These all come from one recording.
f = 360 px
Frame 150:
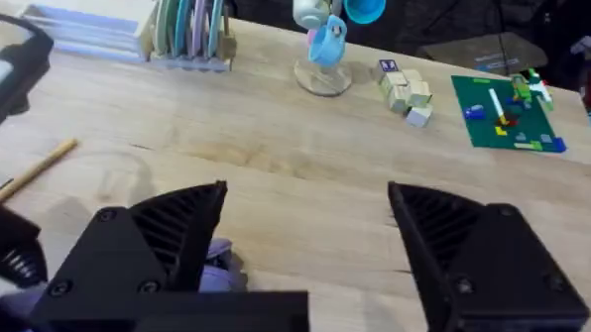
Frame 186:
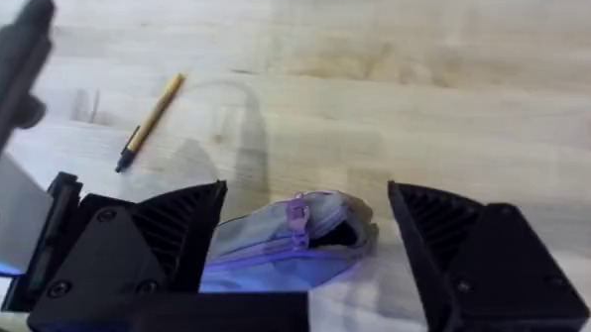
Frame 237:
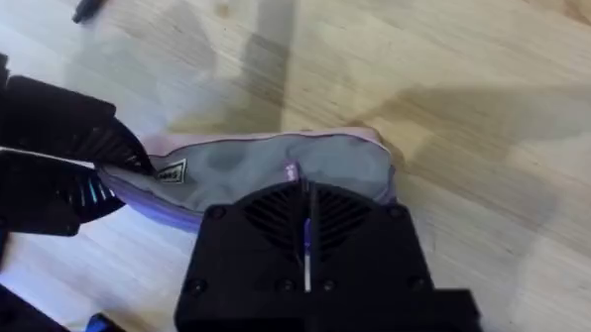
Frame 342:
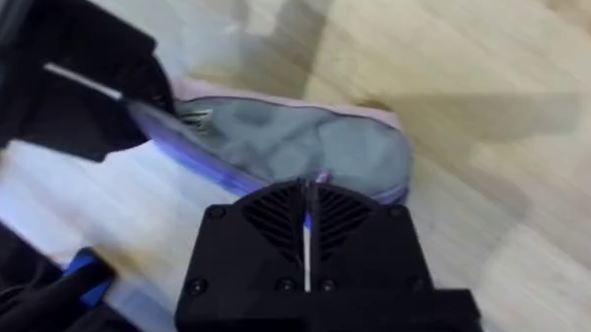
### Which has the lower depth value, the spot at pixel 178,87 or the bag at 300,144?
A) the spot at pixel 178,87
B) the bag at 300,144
B

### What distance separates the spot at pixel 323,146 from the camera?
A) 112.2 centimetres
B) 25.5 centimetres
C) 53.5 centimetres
B

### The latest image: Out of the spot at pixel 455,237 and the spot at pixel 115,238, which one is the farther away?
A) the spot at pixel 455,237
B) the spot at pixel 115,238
B

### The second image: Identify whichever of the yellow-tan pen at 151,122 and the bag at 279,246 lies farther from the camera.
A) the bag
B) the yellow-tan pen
B

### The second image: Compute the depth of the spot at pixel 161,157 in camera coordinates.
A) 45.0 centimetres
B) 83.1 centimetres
A

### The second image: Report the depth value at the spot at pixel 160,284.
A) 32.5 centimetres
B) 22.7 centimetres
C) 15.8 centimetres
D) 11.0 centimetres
D

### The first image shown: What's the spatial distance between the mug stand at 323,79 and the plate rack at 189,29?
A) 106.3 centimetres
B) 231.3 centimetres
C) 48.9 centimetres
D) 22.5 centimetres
D

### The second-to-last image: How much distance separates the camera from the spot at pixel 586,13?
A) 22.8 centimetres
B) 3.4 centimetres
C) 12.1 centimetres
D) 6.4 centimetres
A

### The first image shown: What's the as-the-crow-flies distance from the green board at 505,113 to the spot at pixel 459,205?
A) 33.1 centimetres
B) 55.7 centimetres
B

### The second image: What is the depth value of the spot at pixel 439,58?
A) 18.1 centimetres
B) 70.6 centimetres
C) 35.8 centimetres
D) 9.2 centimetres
C

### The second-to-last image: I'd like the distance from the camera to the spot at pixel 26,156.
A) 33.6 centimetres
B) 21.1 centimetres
B

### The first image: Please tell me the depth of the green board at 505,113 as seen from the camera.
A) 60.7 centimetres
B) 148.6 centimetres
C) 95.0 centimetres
A

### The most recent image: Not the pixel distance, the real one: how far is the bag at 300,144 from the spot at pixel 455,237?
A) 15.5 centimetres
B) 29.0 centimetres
A

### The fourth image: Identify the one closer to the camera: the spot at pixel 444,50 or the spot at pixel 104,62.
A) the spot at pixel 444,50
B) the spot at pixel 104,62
B

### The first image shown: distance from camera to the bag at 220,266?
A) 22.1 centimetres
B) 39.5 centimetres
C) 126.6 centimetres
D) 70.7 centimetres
B

